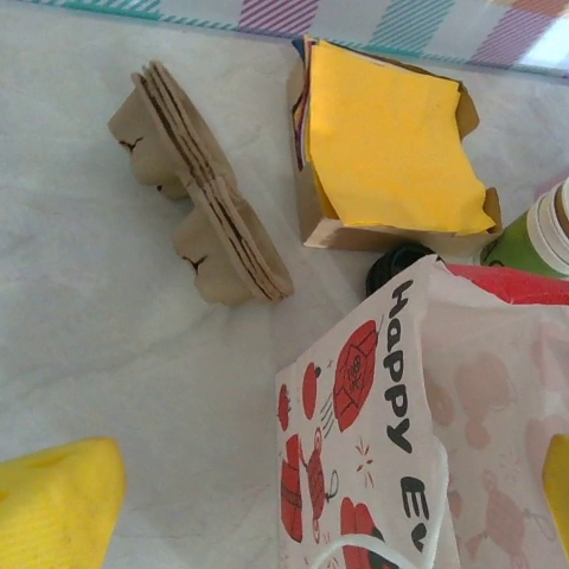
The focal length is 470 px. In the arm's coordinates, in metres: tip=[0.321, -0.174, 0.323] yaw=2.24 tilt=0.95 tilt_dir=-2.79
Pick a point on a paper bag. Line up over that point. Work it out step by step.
Paper bag: at (421, 414)
Spot straight below the gripper: (172, 488)
Offset right in the picture ≈ 0.055 m
Offset up in the picture ≈ 0.020 m
Picture right, in the arm's axes = (cos(yaw), sin(yaw)) = (cos(2.24), sin(2.24)) = (-0.620, 0.784)
Picture up, in the arm's axes = (-sin(yaw), cos(yaw)) = (-0.784, -0.620)
Move = offset right × picture right + offset up × picture up = 0.055 × (-0.620, 0.784) + 0.020 × (-0.784, -0.620) = (-0.050, 0.031) m
New position = tip + move = (0.321, -0.174) + (-0.050, 0.031) = (0.271, -0.143) m
Distance to move = √((-0.050)² + 0.031²) = 0.059 m
Lined up before the move (within 0.02 m)? 0.059 ≥ 0.02, so no
